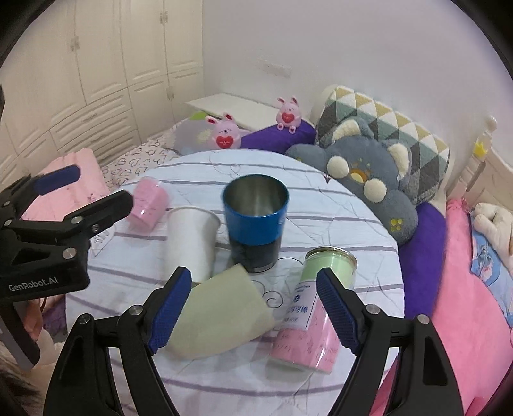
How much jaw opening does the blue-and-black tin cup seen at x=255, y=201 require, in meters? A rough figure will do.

0.06 metres.

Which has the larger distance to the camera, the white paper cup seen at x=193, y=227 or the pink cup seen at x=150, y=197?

The pink cup.

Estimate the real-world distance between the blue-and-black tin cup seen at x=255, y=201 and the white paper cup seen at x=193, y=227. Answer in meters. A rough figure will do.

0.08 metres.

